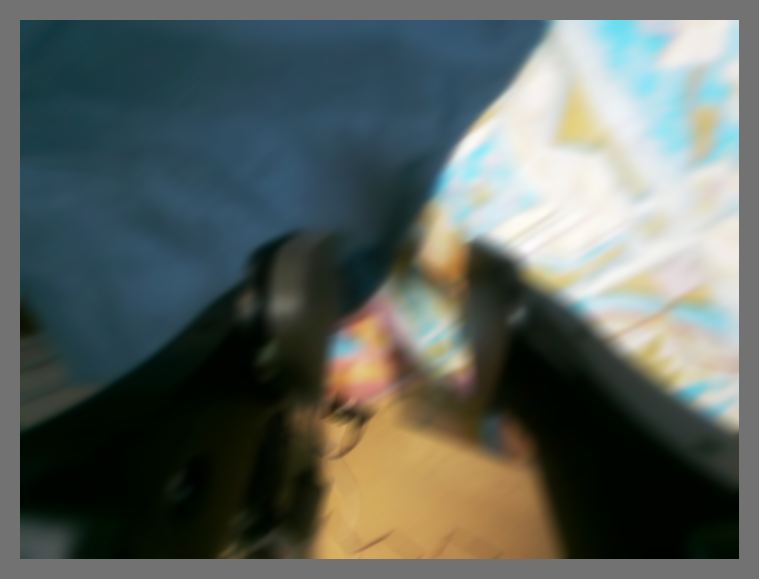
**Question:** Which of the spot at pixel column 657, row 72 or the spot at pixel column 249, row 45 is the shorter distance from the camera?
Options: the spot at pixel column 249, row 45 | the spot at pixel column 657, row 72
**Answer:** the spot at pixel column 657, row 72

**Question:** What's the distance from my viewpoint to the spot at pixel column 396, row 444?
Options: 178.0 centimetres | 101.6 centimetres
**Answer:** 101.6 centimetres

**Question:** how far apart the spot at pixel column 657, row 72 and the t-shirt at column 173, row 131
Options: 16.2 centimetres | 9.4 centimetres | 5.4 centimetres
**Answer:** 16.2 centimetres

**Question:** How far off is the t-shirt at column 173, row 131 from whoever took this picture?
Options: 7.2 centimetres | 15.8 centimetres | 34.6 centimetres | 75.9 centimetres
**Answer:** 15.8 centimetres

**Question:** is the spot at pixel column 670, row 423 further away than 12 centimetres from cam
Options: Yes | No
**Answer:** No

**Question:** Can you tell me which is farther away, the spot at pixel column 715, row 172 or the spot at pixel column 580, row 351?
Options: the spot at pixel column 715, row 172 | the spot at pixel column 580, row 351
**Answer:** the spot at pixel column 715, row 172

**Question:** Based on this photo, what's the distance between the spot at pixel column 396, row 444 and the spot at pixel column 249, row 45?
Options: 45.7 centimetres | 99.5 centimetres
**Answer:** 99.5 centimetres

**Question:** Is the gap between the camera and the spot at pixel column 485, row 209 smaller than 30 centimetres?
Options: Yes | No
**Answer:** Yes

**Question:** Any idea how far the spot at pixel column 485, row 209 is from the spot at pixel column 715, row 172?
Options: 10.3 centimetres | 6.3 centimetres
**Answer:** 6.3 centimetres

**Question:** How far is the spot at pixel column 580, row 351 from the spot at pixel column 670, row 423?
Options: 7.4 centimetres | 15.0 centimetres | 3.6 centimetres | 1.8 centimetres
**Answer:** 1.8 centimetres

